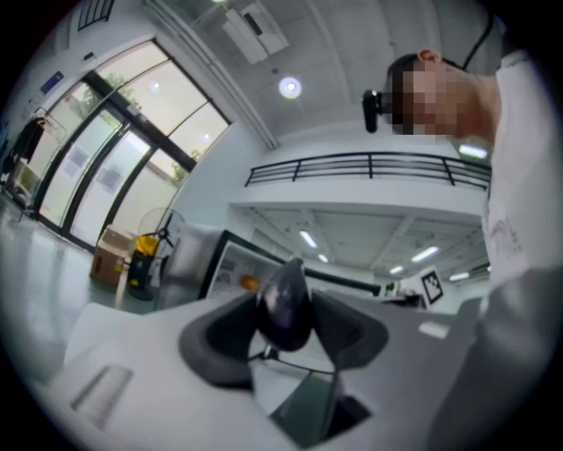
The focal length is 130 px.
Point column 252, row 204: less than 1 m from camera? (Y/N) Answer: N
Please report the distance between the lens and point column 305, row 236. Answer in a sentence. Answer: The camera's distance to point column 305, row 236 comes out to 3.60 m.
Check whether the distance from the camera to point column 201, row 172 exceeds 1 m. (Y/N) Answer: Y
